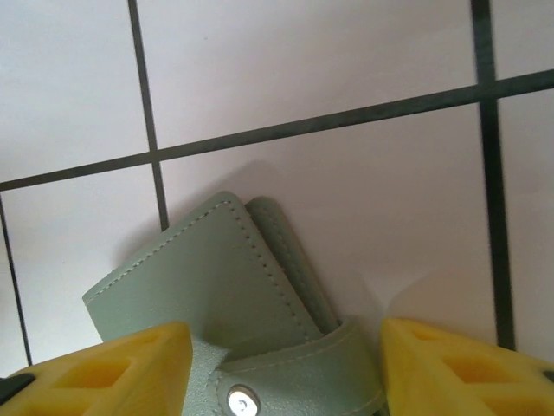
- the point at (x=194, y=372)/the point at (x=97, y=351) closer to camera: the point at (x=97, y=351)
- measured distance the snap strap at (x=303, y=373) to the point at (x=15, y=177): 15 cm
- the snap strap at (x=303, y=373) observed depth: 9 cm
- the point at (x=368, y=194) vs the point at (x=15, y=177) nearer camera: the point at (x=368, y=194)
